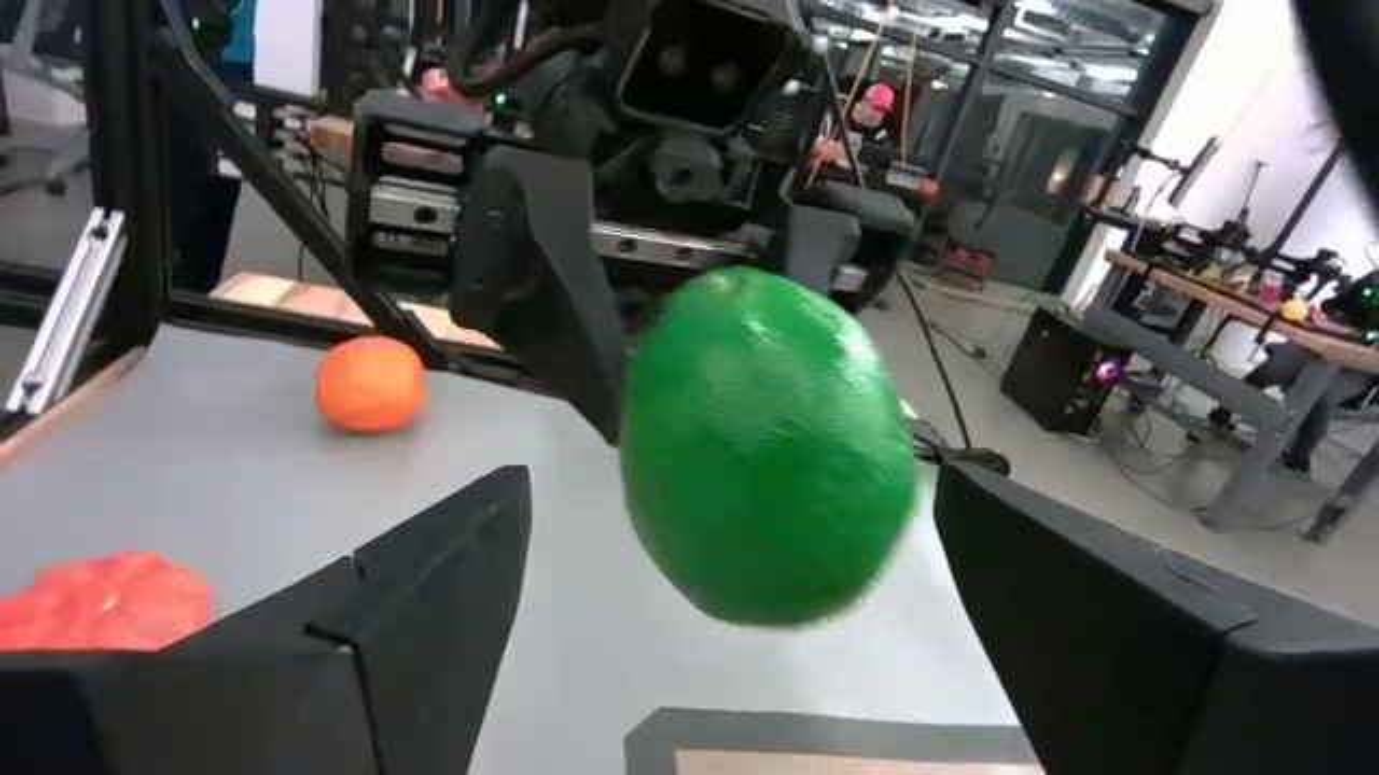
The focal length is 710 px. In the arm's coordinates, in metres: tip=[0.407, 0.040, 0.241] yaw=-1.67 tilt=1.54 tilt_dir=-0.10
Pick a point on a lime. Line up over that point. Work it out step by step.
Lime: pixel (768, 440)
Where the gripper would land: (746, 523)
Offset right in the picture ≈ 0.001 m
Offset up in the picture ≈ 0.008 m
Picture right, in the arm's axes = (cos(yaw), sin(yaw)) = (cos(-1.67), sin(-1.67)) = (-0.099, -0.995)
Picture up, in the arm's axes = (-sin(yaw), cos(yaw)) = (0.995, -0.099)
Move = offset right · picture right + offset up · picture up = 0.001 · (-0.099, -0.995) + 0.008 · (0.995, -0.099) = (0.008, -0.002) m
Target = tip + move = (0.407, 0.040) + (0.008, -0.002) = (0.415, 0.038) m
Length of the move = √(0.008² + (-0.002)²) = 0.008 m
Already lined up (within 0.02 m)? 0.008 < 0.02, so yes
